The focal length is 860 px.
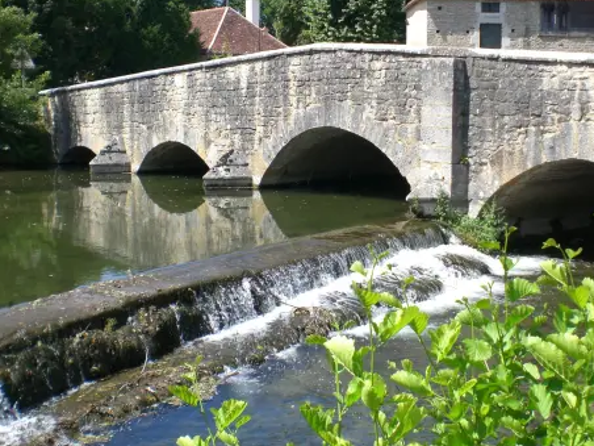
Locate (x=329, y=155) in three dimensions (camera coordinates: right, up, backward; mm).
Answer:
(583, 1212, -15450)

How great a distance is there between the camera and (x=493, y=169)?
10.7 m

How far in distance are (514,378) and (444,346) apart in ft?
1.13

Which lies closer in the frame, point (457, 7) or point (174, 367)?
point (174, 367)

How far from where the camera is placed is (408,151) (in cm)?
1156

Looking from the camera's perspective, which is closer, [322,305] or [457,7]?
[322,305]

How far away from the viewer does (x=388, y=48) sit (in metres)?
11.6

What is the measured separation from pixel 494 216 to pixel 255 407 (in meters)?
5.78

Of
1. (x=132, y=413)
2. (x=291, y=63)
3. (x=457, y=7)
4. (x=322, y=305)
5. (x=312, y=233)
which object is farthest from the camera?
(x=457, y=7)

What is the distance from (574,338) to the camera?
2369 millimetres

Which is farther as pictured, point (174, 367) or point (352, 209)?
point (352, 209)

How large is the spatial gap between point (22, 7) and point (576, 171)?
16783 millimetres

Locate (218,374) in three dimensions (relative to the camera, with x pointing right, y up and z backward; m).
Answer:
(-0.61, -1.17, -6.66)

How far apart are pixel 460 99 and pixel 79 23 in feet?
54.1

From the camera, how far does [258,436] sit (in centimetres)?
553

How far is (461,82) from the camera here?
10.7 meters

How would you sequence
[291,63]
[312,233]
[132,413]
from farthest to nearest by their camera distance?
1. [291,63]
2. [312,233]
3. [132,413]

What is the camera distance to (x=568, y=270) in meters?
2.92

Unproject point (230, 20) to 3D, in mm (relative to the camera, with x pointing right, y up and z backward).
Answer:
(-2822, 8609, -36307)

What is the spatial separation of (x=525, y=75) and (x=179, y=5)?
69.3ft

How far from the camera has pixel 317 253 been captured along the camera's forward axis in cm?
897

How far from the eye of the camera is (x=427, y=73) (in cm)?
1101

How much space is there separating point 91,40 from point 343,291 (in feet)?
60.5
